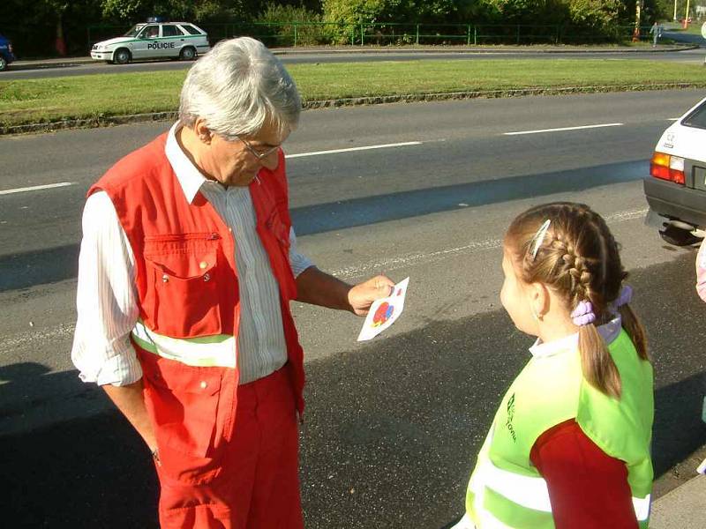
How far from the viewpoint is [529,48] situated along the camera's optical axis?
39875 mm

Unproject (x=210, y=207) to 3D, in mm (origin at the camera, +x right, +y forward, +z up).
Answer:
(-402, 2133, 161)

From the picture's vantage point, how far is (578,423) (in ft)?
5.59

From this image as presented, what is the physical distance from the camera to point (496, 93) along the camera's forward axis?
18.1 m

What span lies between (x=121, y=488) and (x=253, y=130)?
228cm

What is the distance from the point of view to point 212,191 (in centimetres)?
217

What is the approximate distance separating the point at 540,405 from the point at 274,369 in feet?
2.99

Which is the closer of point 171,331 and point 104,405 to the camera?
point 171,331

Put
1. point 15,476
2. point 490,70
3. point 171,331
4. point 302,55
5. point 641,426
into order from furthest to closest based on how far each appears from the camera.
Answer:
point 302,55 > point 490,70 > point 15,476 > point 171,331 > point 641,426

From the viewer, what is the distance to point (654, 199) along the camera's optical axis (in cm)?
704

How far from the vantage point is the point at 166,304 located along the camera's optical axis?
6.75 ft

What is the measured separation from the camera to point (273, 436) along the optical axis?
236cm

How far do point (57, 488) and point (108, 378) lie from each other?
1.84 metres

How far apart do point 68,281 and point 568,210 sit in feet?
16.6

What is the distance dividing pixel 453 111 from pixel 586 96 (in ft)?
16.4

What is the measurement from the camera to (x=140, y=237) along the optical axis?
2016 mm

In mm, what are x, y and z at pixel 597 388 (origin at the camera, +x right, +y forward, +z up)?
(564, 1741, -285)

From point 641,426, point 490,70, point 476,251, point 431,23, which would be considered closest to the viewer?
point 641,426

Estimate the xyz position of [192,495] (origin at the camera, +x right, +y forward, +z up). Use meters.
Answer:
(-0.47, 2.22, -0.68)

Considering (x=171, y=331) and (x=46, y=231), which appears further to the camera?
(x=46, y=231)

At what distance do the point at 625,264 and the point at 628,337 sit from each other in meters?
5.20

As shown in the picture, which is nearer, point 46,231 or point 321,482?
point 321,482

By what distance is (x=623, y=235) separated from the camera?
7.61m
